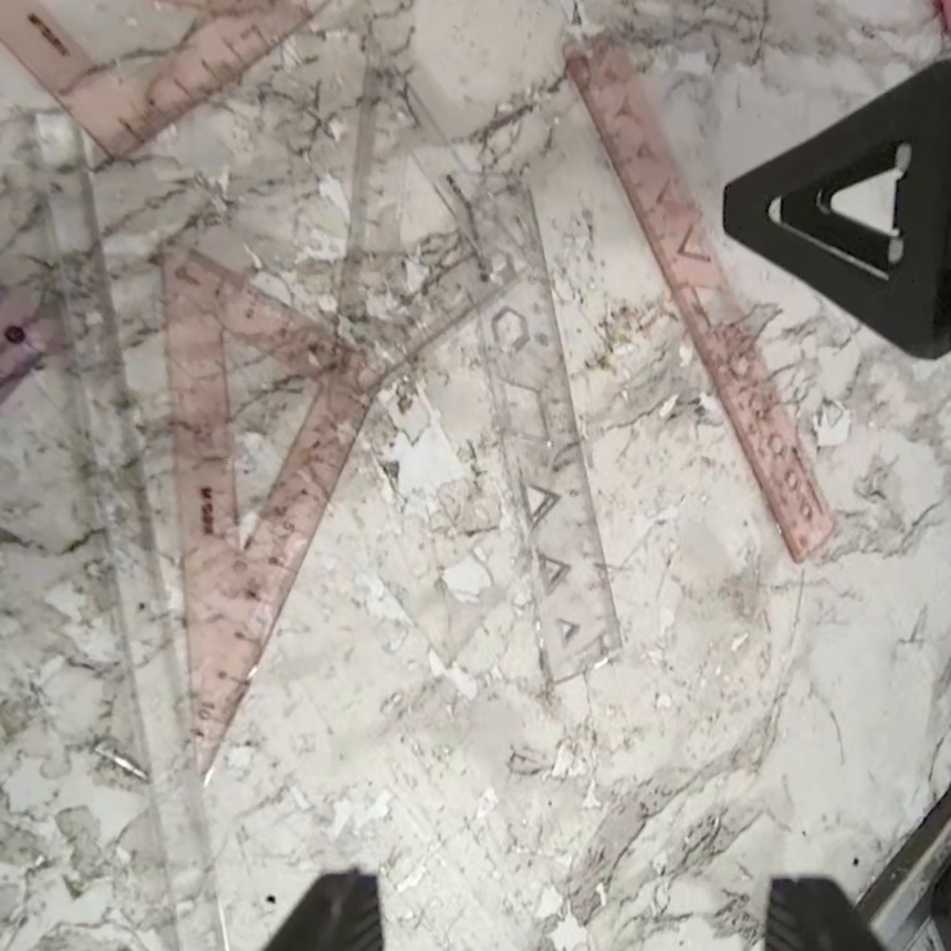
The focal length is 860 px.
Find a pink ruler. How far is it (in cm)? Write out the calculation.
Position in the image: (598, 66)
Endpoints: (589, 42), (820, 546)
Size in the image = √((820 − 589)² + (546 − 42)²) = 554 px
Real size ≈ 20.9 cm
Depth = focal length × real size ÷ size in the image = 860 × 20.9 ÷ 554 = 32.4 cm
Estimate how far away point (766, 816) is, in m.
0.32
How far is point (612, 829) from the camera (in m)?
0.28
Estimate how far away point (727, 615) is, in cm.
32.3
